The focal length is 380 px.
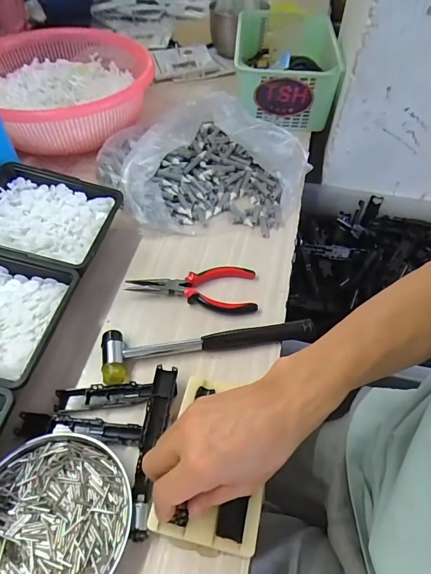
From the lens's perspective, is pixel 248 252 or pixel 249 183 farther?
pixel 249 183

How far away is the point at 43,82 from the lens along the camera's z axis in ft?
2.311

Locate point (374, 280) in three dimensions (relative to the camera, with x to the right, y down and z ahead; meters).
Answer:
(0.276, -0.012, 0.668)

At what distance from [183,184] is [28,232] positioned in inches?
8.95

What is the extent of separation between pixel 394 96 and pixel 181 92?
0.459m

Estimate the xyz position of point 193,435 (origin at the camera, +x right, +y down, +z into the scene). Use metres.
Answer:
(-0.016, 0.107, 0.278)

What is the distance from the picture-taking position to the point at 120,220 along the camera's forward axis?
0.563 metres

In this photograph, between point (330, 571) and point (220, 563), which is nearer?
point (220, 563)

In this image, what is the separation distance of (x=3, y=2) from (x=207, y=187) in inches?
30.17

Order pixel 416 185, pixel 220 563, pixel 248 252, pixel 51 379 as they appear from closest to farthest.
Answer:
1. pixel 220 563
2. pixel 51 379
3. pixel 248 252
4. pixel 416 185

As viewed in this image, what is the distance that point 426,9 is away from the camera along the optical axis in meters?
0.505

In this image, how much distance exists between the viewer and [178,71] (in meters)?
0.839

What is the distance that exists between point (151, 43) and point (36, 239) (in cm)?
71.5

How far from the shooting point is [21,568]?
30.1 centimetres

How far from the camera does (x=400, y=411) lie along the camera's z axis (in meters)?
0.433

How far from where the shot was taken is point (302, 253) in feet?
2.184

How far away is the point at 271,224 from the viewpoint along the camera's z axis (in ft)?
1.829

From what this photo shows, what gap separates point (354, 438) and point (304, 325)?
0.134 meters

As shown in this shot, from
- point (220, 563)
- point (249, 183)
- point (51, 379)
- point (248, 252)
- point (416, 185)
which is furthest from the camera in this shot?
point (416, 185)

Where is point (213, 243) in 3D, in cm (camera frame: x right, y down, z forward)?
(-0.2, -6.1, 53.5)

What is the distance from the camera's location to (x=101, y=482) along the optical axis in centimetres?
34.2

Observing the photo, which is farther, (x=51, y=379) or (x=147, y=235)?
(x=147, y=235)

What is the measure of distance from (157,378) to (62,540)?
153mm
